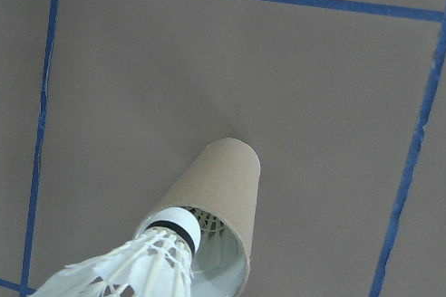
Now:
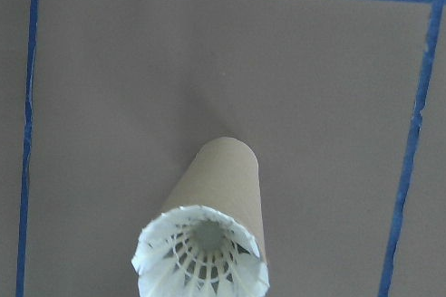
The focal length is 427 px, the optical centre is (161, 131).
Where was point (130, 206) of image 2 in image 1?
[135, 198]
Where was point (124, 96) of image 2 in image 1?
[136, 92]
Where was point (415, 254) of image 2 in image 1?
[406, 264]
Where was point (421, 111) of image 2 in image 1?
[423, 126]
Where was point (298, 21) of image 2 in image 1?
[309, 31]
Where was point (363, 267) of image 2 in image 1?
[354, 272]
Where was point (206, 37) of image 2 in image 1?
[218, 41]
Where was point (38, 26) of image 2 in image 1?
[57, 20]
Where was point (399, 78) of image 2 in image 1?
[403, 93]
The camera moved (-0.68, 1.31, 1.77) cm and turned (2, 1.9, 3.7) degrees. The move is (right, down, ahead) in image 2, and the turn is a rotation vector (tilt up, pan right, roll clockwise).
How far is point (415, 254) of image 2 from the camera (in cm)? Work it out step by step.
Match in image 1: (406, 264)
Lens distortion: small
Without the rotation = (406, 264) rotated by (-2, -1.9, -3.7) degrees = (398, 262)
Shift in x = 398 - 415 = -17 px
Pixels from centre = 398 - 161 = 237 px
Depth = (focal length * move right - pixels from centre * move ahead) / shift = (427 * (-0.68) - 237 * 1.77) / (-17) = (-290.36 - 419.49) / (-17) = -709.85 / (-17) = 41.8 cm
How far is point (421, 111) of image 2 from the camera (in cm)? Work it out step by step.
Match in image 1: (423, 126)
Lens distortion: small
Without the rotation = (423, 126) rotated by (-2, -1.9, -3.7) degrees = (403, 125)
Shift in x = 403 - 421 = -18 px
Pixels from centre = 403 - 161 = 242 px
Depth = (focal length * move right - pixels from centre * move ahead) / shift = (427 * (-0.68) - 242 * 1.77) / (-18) = (-290.36 - 428.34) / (-18) = -718.7 / (-18) = 39.9 cm
